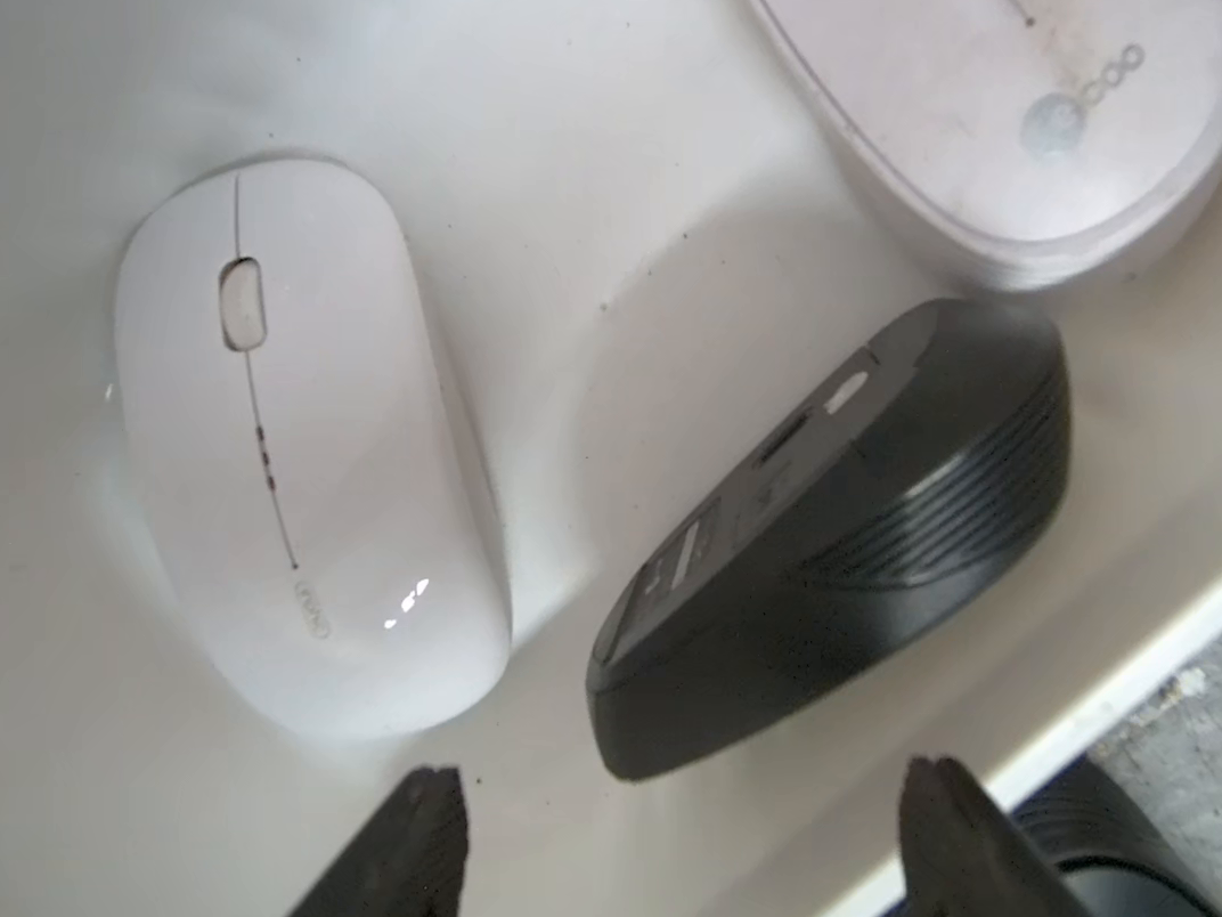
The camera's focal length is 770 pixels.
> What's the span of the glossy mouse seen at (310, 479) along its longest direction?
Roughly 4.0 in at its longest.
